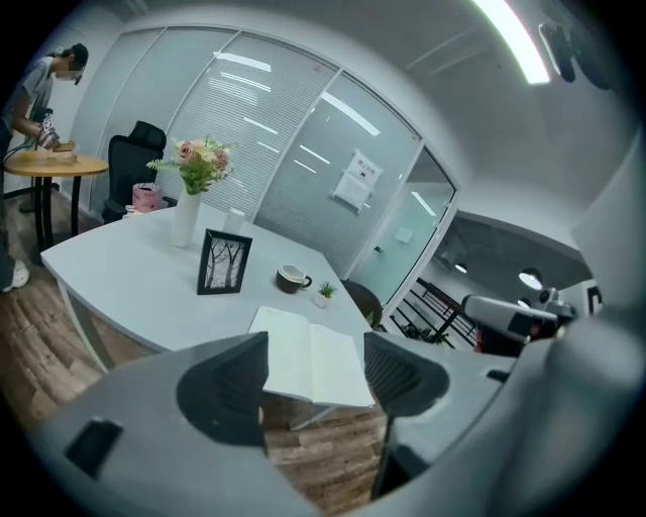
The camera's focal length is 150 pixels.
Check whether the distance from the camera to the surface at <381, 262> is below 1 m. (Y/N)
N.

From the camera's point of view, is the surface at <265, 356> more than 0.04 m away? (Y/N)
Y.

Kindly provide the distance between the surface at <399, 160> and the surface at <381, 262>.
1.56 m.

How far is the surface at <399, 160> from me, looking through this camera?
1.26 m.

When you look at this picture and think about how far things are from the camera, which would you say is nearer, the surface at <447, 290> or the surface at <263, 198>?
The surface at <263, 198>.

Estimate depth: the surface at <182, 235>.
0.37 m.

Tell me the distance from the viewpoint to the surface at <404, 242>.
2.12 m.

Using depth, how far is the surface at <263, 198> from the surface at <182, 235>?
0.89 m.

